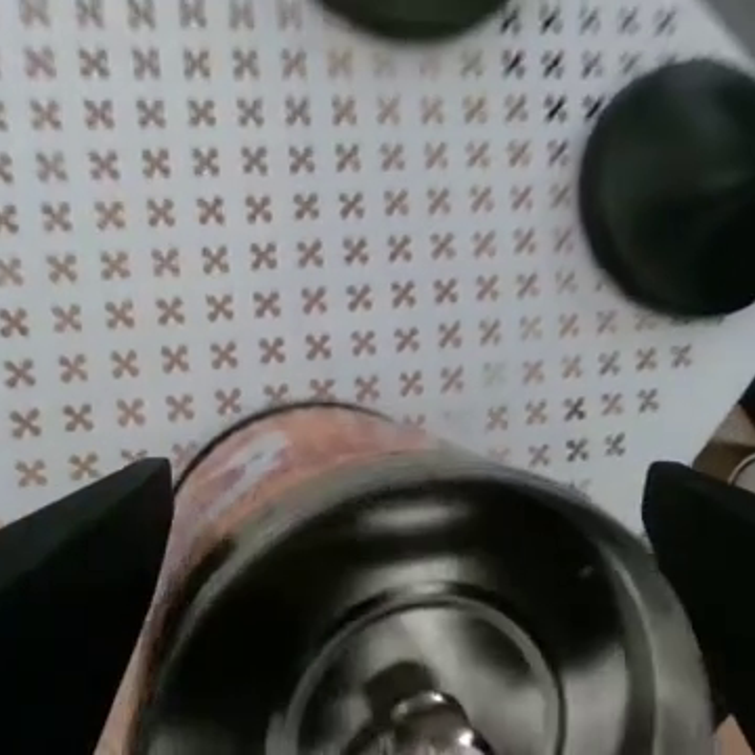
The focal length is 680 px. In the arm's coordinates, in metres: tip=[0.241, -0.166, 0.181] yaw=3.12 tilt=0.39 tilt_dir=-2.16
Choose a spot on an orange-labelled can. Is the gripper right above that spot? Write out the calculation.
Orange-labelled can: at (420, 598)
Going straight down, the gripper lands at: (419, 489)
Offset right in the image ≈ -0.007 m
Offset up in the image ≈ -0.009 m
Image right, in the arm's axes = (cos(yaw), sin(yaw)) = (cos(3.12), sin(3.12)) = (-1.000, 0.022)
Image up, in the arm's axes = (-sin(yaw), cos(yaw)) = (-0.022, -1.000)
Move = offset right * image right + offset up * image up = -0.007 * (-1.000, 0.022) + (-0.009) * (-0.022, -1.000) = (0.007, 0.009) m
Target = tip + move = (0.241, -0.166) + (0.007, 0.009) = (0.248, -0.157) m
Length of the move = sqrt(0.007^2 + 0.009^2) = 0.011 m
Lined up (within 0.02 m)? 0.011 < 0.02, so yes
